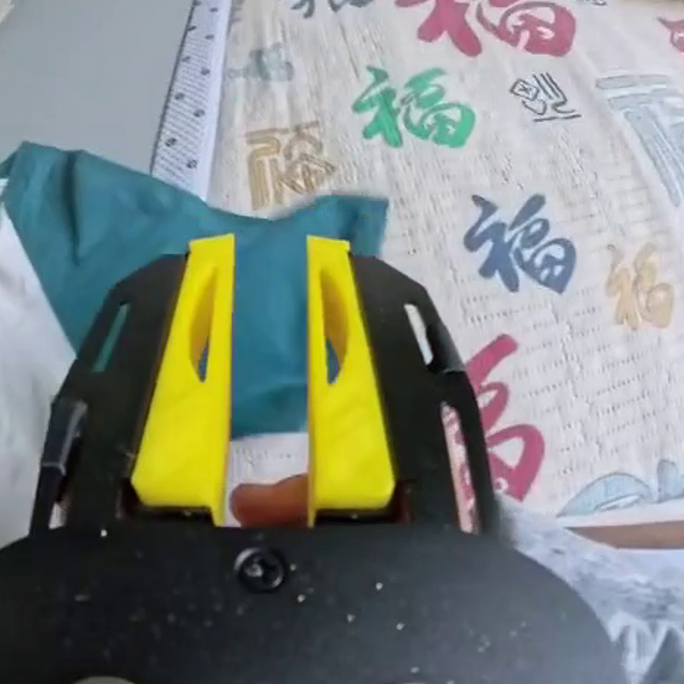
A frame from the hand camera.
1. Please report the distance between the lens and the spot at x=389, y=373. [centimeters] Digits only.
8.3
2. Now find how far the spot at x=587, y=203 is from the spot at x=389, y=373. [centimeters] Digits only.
31.7
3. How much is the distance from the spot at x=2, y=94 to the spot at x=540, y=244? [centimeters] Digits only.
69.1
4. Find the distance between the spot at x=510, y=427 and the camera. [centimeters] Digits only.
27.0
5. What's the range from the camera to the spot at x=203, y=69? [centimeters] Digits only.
35.8
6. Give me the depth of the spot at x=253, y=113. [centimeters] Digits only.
34.0
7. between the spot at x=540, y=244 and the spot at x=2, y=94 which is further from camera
spot at x=2, y=94
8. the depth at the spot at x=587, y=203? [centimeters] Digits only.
30.4
